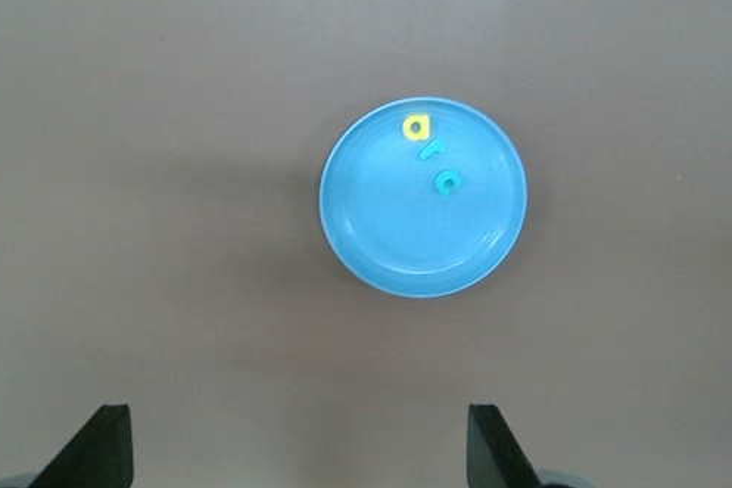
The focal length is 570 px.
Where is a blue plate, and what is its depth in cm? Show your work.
Position in the image: (423, 186)
Endpoints: (320, 197), (526, 197)
Apparent size = 526 - 320 = 206 px
True size ≈ 19.7 cm
Distance = focal length × true size / apparent size = 570 × 19.7 / 206 = 54.5 cm
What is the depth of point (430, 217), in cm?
57.1
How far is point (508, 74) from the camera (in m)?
0.54
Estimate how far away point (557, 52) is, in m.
0.53
